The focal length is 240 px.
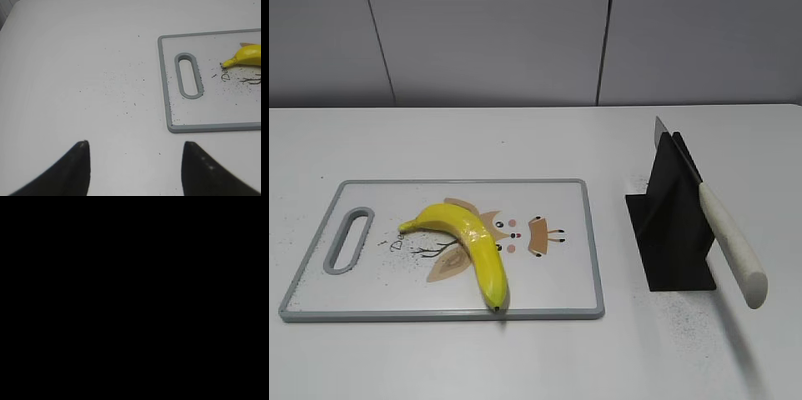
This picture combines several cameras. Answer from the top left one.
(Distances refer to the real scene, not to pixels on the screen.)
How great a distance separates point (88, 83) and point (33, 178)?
185mm

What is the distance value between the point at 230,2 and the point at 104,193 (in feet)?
1.672

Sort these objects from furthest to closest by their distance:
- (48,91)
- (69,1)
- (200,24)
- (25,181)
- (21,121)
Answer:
(69,1)
(200,24)
(48,91)
(21,121)
(25,181)

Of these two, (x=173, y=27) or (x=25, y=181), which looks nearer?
(x=25, y=181)

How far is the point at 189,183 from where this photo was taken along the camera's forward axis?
0.351 feet

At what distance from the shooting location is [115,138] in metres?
0.373

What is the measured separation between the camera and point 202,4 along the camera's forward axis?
57.0 cm

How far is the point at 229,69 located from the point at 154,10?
9.68 inches

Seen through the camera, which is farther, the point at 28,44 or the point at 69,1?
the point at 69,1

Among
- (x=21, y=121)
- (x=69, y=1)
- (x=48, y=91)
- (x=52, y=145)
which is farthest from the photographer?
(x=69, y=1)

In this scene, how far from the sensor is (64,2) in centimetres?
62.9

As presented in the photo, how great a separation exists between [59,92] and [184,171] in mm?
365

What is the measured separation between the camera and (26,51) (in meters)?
0.518

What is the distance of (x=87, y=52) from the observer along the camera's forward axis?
0.501 m

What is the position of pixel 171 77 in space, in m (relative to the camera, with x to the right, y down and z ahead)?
(0.076, -0.037, 0.434)

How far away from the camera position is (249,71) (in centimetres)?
42.5

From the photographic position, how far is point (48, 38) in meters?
0.541

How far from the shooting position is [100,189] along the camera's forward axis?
32.8 centimetres

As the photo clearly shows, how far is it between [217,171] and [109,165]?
275 millimetres

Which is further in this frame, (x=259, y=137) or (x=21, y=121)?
(x=21, y=121)

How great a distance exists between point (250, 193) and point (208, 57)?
41.1 centimetres

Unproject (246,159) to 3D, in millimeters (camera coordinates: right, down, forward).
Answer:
(165, 86, 337)

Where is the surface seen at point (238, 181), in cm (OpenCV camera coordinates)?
(3.8, 2.9, 8.3)
